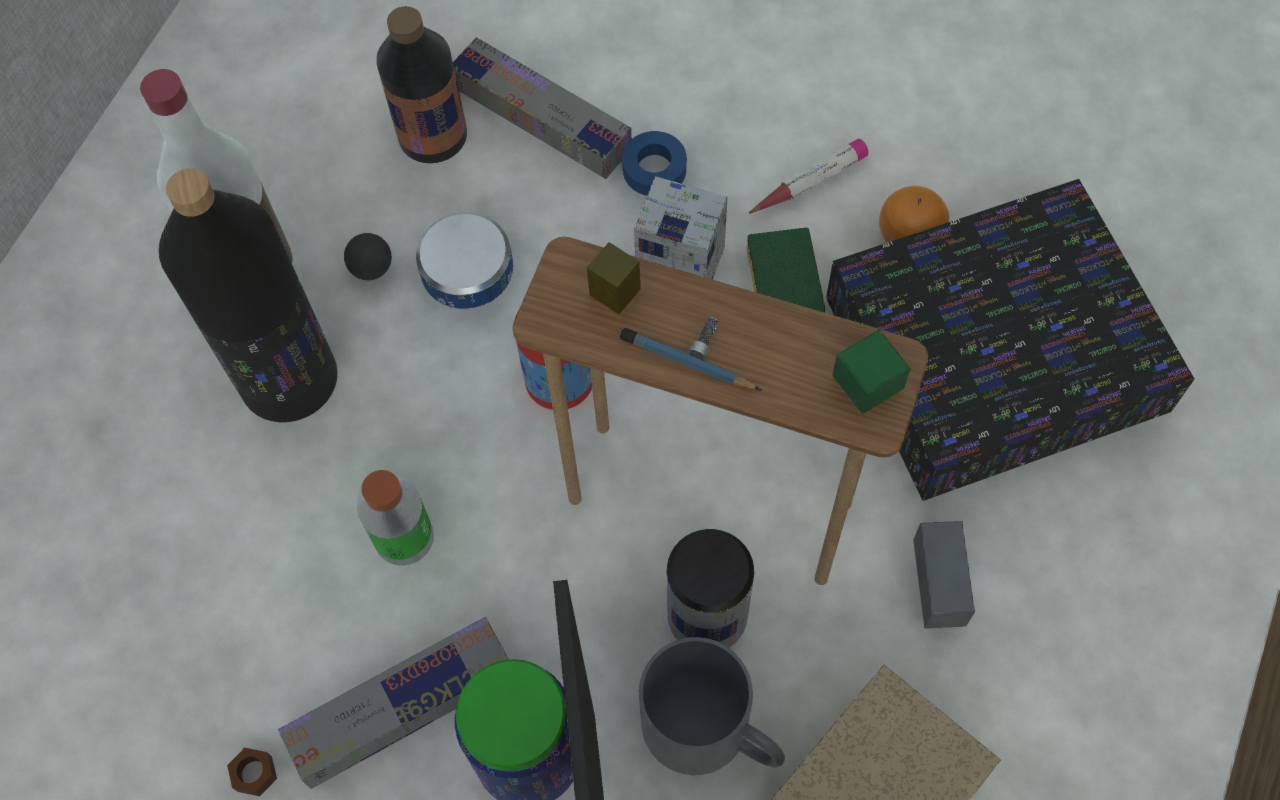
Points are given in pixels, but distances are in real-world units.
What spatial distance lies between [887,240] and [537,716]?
0.555 m

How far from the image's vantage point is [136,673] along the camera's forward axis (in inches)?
49.29

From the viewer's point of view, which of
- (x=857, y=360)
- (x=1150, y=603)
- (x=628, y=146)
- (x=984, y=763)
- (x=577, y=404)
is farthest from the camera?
(x=628, y=146)

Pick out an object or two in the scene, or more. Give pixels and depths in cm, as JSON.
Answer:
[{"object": "bottle", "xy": [421, 88], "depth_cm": 134.9}, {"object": "cube", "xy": [871, 371], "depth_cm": 98.2}]

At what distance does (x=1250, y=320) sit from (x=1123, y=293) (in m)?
0.149

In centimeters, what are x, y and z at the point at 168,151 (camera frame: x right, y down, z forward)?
(-36.5, -19.2, 118.6)

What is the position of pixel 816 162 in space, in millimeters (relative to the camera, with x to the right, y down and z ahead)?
(164, -221, 1428)

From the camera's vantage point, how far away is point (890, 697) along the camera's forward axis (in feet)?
3.773

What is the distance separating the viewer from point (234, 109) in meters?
1.484

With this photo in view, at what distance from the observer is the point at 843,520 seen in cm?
113.4

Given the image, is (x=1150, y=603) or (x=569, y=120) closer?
(x=1150, y=603)

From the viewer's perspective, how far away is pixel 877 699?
3.771 feet

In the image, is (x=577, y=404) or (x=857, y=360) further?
(x=577, y=404)

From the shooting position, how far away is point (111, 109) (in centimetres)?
148.7

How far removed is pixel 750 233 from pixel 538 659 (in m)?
0.441

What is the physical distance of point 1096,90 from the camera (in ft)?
4.833

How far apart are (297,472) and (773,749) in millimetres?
478

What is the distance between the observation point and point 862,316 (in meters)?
1.299
